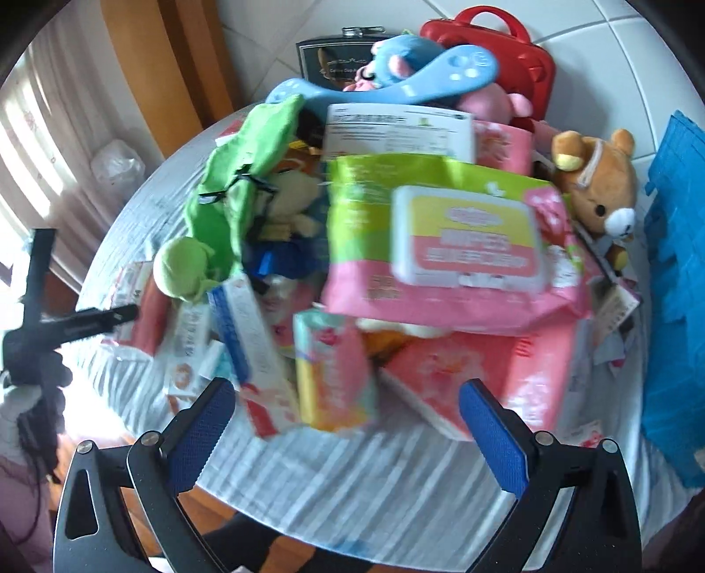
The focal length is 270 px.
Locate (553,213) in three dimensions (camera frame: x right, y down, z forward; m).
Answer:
(0.136, -0.057, 0.134)

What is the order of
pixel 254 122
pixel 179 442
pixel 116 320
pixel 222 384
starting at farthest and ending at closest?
pixel 254 122 > pixel 116 320 > pixel 222 384 > pixel 179 442

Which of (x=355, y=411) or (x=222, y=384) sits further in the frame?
(x=355, y=411)

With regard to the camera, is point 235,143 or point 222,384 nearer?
point 222,384

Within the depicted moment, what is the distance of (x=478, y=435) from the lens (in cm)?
8.5

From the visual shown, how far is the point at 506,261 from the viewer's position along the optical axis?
12.8cm

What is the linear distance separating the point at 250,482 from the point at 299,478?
0.156 feet

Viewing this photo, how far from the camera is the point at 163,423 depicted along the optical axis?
0.221 m

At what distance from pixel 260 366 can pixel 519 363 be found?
184 millimetres

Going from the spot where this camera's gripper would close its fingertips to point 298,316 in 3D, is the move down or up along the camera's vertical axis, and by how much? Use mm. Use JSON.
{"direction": "up", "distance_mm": 25}

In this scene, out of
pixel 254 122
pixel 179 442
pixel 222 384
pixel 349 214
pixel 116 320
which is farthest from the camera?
pixel 254 122

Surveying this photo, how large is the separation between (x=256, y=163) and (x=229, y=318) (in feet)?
0.411

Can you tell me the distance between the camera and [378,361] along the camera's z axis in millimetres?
195

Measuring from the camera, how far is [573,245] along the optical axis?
5.09 inches

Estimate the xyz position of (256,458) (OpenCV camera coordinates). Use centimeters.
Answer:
(-8.2, 14.1, 20.4)

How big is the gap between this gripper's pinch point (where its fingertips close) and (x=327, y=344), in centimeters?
5.1

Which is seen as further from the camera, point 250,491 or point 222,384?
point 250,491

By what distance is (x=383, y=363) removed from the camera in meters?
0.191

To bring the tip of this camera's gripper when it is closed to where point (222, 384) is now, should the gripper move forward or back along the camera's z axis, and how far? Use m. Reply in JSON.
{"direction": "back", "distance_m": 0.032}

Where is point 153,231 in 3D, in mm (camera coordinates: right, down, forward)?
(-336, -121, 372)

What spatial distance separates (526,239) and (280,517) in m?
0.281

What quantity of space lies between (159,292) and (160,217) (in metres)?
0.230

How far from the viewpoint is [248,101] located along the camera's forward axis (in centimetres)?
67.7

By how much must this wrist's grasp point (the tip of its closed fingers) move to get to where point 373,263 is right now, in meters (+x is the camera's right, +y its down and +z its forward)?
(0.012, -0.055, 0.008)

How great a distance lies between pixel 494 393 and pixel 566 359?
0.058 meters

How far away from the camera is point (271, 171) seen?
0.615 ft

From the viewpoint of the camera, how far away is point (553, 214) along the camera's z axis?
134mm
